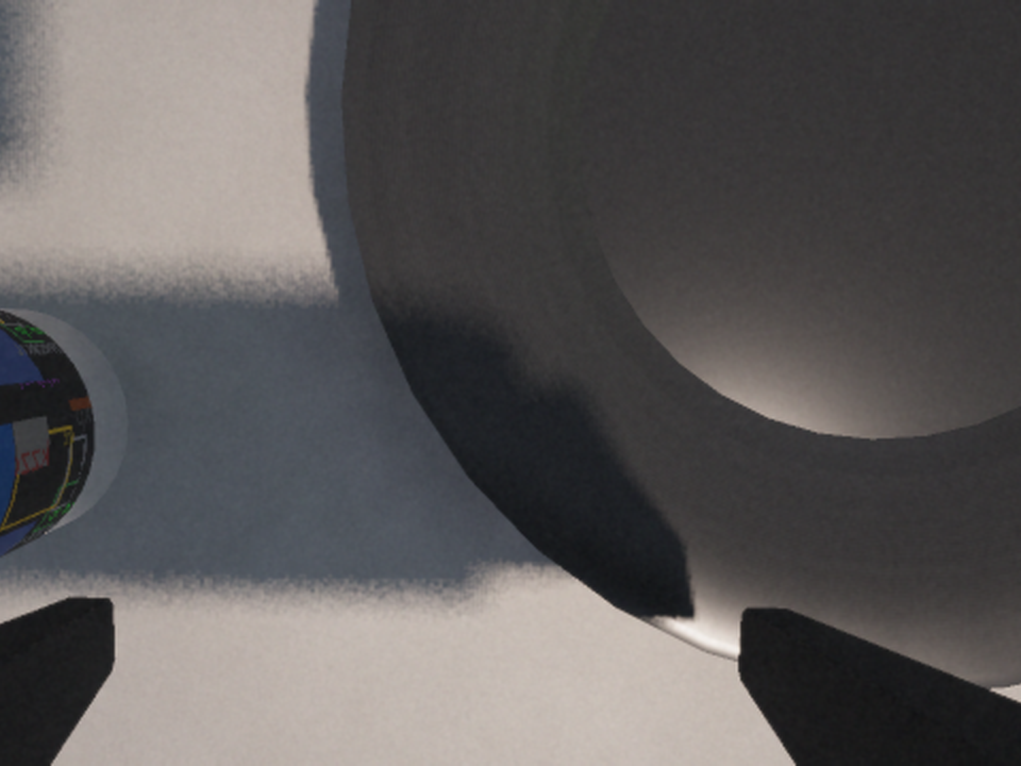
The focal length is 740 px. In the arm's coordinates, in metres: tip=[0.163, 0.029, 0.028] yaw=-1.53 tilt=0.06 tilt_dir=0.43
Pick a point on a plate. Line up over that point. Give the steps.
Plate: at (758, 303)
Going straight down, the gripper lands at: (429, 568)
Error right in the image ~ 0.063 m
Error up in the image ~ 0.055 m
Image right, in the arm's axes = (cos(yaw), sin(yaw)) = (cos(-1.53), sin(-1.53)) = (0.041, -0.999)
Image up, in the arm's axes = (-sin(yaw), cos(yaw)) = (0.999, 0.041)
Move = error right * image right + error up * image up = 0.063 * (0.041, -0.999) + 0.055 * (0.999, 0.041) = (0.058, -0.061) m
Goal = tip + move = (0.163, 0.029) + (0.058, -0.061) = (0.221, -0.032) m
Distance to move = sqrt(0.058**2 + (-0.061)**2) = 0.084 m
Already lined up (within 0.02 m)? 0.084 >= 0.02, so no
